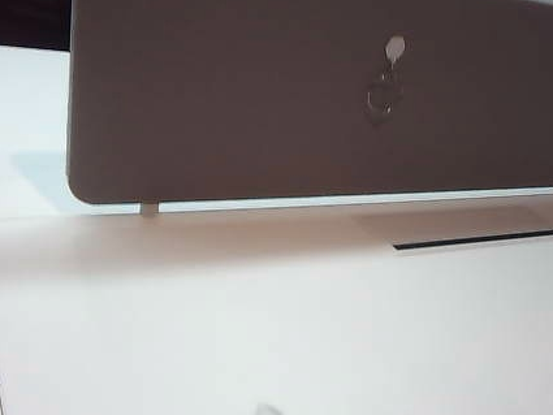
What's the distance between the surface at x=236, y=350 and the surface at x=420, y=203?
[1] 26.1 cm
[2] 53.2 cm
[2]
Can you measure the surface at x=20, y=328 to the surface at x=375, y=27?
[1] 23.4 cm
[2] 35.7 cm
[3] 54.6 cm
[4] 83.3 cm
[3]
Estimate the camera's range to the surface at x=236, y=350.
[1] 94.0 cm
[2] 57.7 cm
[2]
